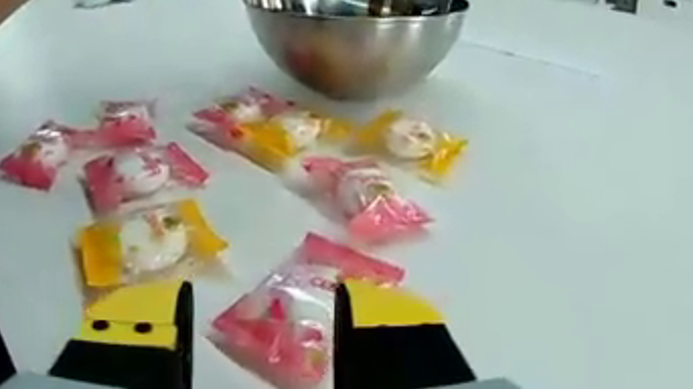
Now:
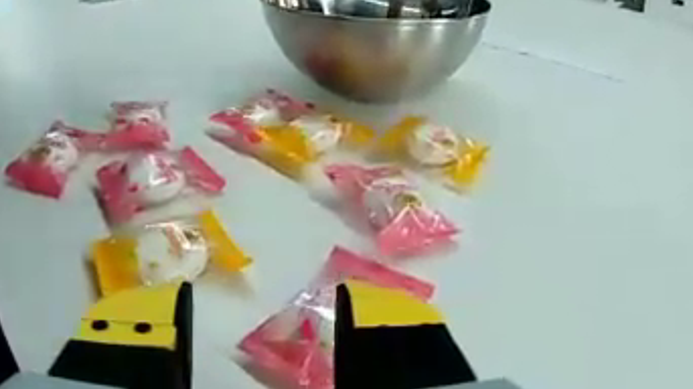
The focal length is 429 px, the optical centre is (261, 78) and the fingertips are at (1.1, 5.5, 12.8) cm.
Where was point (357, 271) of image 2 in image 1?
[330, 257]
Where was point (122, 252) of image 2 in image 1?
[106, 237]
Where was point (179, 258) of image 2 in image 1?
[159, 242]
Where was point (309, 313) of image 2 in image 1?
[279, 293]
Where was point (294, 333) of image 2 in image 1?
[265, 312]
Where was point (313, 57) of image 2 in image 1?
[294, 56]
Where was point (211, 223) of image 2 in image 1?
[191, 211]
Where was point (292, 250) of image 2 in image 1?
[267, 236]
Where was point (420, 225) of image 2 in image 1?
[392, 213]
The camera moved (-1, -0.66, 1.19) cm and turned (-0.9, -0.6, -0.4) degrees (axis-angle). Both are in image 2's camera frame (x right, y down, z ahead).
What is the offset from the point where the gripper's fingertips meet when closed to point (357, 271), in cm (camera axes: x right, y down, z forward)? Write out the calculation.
Same point in image 1: (330, 257)
Lens distortion: too large to triangulate
Depth by eye ≈ 17.5 cm
Right of the camera ≈ 4.3 cm
Down from the camera ≈ 8.6 cm
Offset = (right, down, depth) − fingertips = (4.3, 8.6, 17.5) − (1.1, 5.5, 12.8) = (3.2, 3.1, 4.7) cm
Between the fingers? no
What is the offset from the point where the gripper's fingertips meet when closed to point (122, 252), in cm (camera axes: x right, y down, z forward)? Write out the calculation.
Same point in image 1: (106, 237)
Lens distortion: large, but it mostly cancels out here
With the camera's turn undone = (106, 237) rotated by (0.9, 0.6, 0.4) degrees = (111, 228)
Parallax in y = 228 − 252 = -24 px
Pixels from centre = 228 − 78 = 150 px
Depth = (focal length × move down − pixels from centre × move ahead) / parallax = (429 × (-0.66) − 150 × 1.19) / (-24) = (-283.14 − 178.5) / (-24) = -461.64 / (-24) = 19.2 cm
Right of the camera ≈ -6.9 cm
Down from the camera ≈ 8.6 cm
Offset = (right, down, depth) − fingertips = (-6.9, 8.6, 19.2) − (1.1, 5.5, 12.8) = (-8.0, 3.1, 6.4) cm
Between the fingers? no
